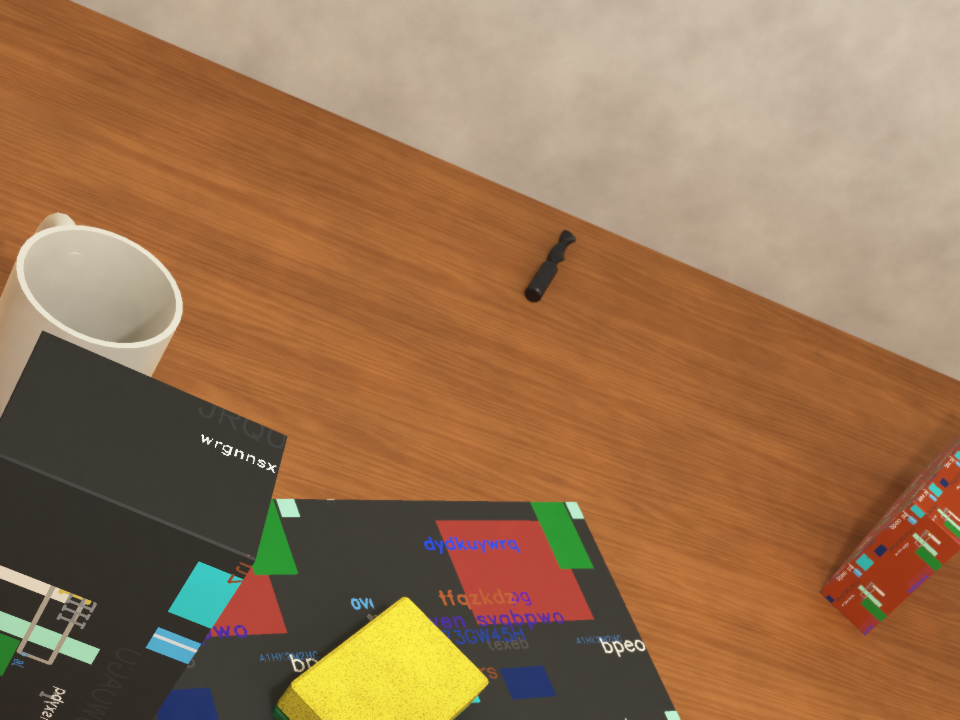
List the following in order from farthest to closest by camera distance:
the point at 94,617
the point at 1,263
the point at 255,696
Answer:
1. the point at 1,263
2. the point at 255,696
3. the point at 94,617

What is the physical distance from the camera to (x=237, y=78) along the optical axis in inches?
40.41

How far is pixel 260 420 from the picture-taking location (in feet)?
2.678

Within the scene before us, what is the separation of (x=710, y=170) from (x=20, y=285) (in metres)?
0.565

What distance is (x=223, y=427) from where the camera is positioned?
56.3 centimetres

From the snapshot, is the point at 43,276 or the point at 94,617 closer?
the point at 94,617

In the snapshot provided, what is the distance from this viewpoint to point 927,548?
2.947 feet

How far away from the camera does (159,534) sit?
523 mm

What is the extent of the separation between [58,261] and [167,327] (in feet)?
0.201

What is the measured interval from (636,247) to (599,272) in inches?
2.37

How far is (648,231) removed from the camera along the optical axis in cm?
112.3

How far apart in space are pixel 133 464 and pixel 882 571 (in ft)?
1.754

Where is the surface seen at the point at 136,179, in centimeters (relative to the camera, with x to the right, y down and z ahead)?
(-19.9, -10.5, 90.4)

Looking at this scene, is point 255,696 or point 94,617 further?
point 255,696

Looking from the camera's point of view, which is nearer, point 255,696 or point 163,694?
point 163,694

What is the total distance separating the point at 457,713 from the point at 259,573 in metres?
0.116

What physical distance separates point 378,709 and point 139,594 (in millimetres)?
179

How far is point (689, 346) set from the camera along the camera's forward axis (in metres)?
1.068

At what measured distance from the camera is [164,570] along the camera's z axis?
0.534 metres

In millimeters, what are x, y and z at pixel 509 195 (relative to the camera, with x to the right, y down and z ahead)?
(21, -115, 1090)

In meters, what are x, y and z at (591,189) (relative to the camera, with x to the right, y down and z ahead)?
(0.079, -0.120, 1.098)

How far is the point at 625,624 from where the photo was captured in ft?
2.767

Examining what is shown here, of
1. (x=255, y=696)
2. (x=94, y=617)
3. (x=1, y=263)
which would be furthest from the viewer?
(x=1, y=263)
